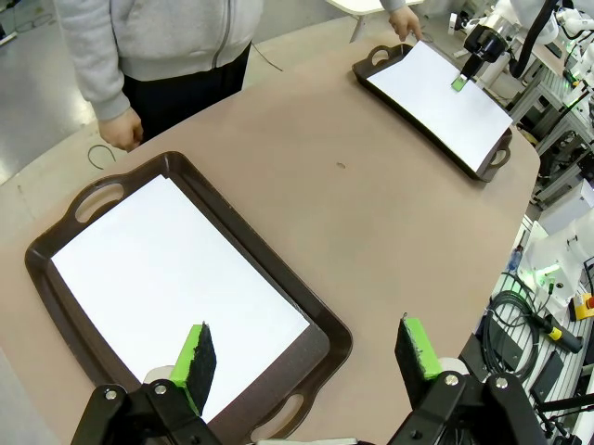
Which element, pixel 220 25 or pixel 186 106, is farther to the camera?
pixel 186 106

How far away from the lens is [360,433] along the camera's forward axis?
1.243ft

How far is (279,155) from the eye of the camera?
0.551 metres

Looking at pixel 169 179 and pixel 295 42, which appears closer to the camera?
pixel 169 179

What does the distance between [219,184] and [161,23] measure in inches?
11.43

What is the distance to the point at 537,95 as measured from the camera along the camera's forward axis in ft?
5.006

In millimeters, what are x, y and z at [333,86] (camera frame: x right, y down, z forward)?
(81, -295, 669)

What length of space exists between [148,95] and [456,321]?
712 millimetres

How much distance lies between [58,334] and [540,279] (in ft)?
3.361

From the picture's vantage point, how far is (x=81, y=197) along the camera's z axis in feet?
1.341

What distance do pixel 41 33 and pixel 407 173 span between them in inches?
115.82

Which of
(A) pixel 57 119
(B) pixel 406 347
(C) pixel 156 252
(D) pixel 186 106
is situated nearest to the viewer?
(B) pixel 406 347

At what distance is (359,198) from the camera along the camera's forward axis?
0.546m

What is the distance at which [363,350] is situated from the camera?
0.433 meters

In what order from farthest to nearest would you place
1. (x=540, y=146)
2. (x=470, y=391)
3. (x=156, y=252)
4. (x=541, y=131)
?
(x=541, y=131), (x=540, y=146), (x=156, y=252), (x=470, y=391)

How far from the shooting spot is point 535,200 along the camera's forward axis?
6.408 ft

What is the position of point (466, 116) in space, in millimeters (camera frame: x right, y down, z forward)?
(406, -259, 697)

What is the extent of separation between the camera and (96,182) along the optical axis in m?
0.420

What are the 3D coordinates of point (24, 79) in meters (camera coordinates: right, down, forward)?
(-1.822, -0.984, 1.559)

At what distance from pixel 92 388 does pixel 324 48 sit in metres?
2.504

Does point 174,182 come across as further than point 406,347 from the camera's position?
Yes

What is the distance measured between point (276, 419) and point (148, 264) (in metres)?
0.258

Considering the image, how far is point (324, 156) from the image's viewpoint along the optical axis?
22.52 inches
